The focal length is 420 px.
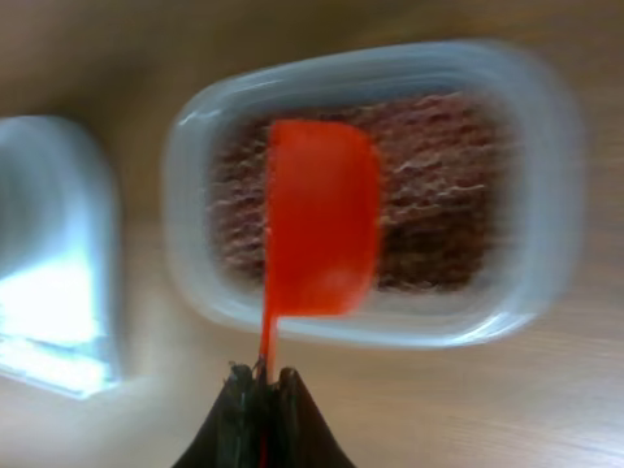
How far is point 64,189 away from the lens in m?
0.297

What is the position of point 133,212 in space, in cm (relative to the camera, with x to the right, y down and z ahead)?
(-13.6, -1.6, 30.9)

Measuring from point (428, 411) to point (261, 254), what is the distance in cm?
13.3

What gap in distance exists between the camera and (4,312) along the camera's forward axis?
339 millimetres

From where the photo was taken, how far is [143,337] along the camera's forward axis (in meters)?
0.316

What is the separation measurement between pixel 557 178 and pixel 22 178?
1.120ft

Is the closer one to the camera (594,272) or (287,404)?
(287,404)

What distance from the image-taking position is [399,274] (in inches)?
7.91

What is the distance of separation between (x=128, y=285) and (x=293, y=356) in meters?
0.143

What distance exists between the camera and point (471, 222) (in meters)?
0.191

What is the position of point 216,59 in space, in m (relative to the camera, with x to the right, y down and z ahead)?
(-0.064, -0.116, 0.274)

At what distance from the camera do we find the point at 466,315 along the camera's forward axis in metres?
0.168

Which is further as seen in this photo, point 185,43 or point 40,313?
point 40,313

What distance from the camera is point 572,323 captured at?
0.219m

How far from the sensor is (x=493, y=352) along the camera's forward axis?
233 millimetres

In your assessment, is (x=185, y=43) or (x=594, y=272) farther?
(x=185, y=43)

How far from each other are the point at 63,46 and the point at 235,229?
0.804 ft
